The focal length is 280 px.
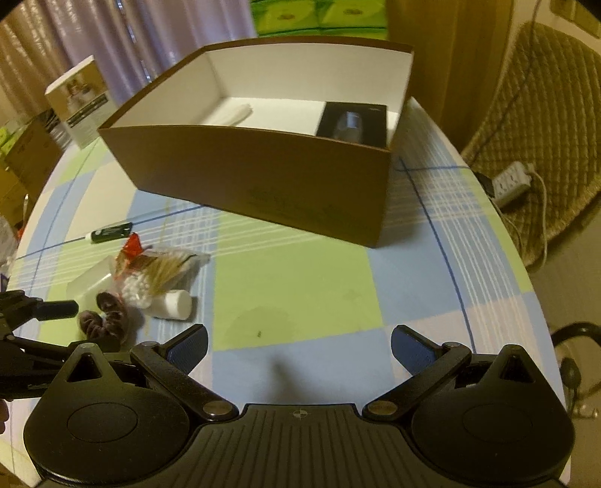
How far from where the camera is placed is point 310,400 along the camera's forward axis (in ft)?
0.639

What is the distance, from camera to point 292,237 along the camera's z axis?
27.2 cm

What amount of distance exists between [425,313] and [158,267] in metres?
0.237

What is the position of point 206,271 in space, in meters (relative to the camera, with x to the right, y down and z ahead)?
(-0.092, 0.013, 0.266)

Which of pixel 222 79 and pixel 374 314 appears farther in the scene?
pixel 222 79

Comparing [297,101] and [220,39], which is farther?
[220,39]

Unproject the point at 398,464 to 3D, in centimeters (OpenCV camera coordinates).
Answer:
(1.8, 3.8, 3.9)

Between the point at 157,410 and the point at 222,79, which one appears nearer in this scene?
the point at 157,410

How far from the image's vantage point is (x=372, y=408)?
5.6cm

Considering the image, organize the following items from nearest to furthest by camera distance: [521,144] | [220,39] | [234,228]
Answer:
[234,228] < [521,144] < [220,39]

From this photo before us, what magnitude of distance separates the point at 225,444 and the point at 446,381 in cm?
6.1

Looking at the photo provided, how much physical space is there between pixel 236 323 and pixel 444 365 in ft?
0.626

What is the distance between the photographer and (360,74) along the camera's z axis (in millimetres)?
319

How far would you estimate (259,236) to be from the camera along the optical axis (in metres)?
0.279

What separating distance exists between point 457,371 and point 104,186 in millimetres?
501

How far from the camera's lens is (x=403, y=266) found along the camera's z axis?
24.1 cm

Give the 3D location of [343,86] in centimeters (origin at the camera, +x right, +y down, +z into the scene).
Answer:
(6.4, -25.0, 34.7)

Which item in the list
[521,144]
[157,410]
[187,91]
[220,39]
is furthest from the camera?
[220,39]

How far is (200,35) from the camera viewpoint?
96.5 cm

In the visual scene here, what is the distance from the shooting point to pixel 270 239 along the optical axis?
0.275 metres

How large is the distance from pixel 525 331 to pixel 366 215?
18.6cm

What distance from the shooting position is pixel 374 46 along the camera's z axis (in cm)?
27.3

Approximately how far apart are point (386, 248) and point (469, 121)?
31.76 inches
